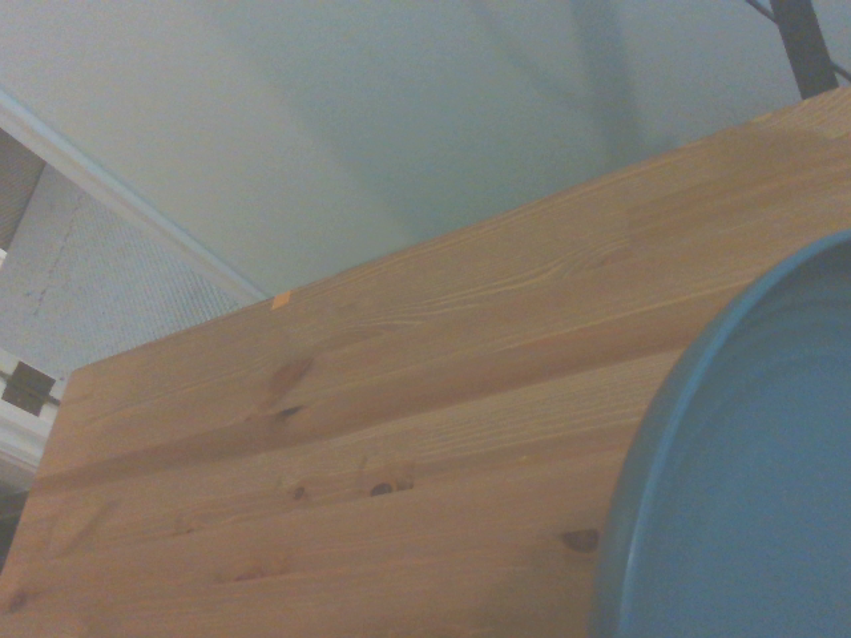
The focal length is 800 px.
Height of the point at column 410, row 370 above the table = 0.0 cm
